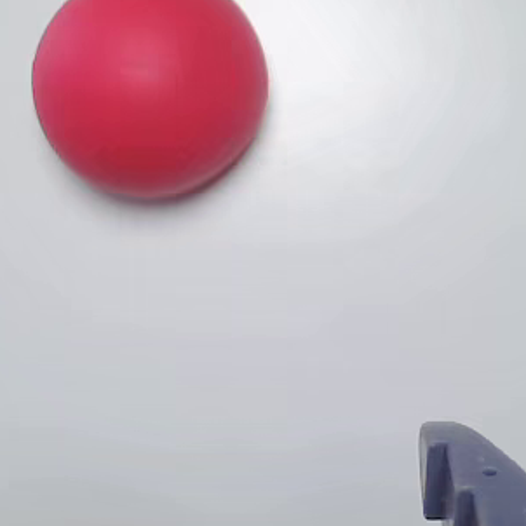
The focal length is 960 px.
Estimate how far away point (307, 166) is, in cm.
27.6
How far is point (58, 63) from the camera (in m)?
0.216
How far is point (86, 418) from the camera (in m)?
0.275
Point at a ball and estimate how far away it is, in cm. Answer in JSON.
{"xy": [150, 79], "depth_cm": 21.0}
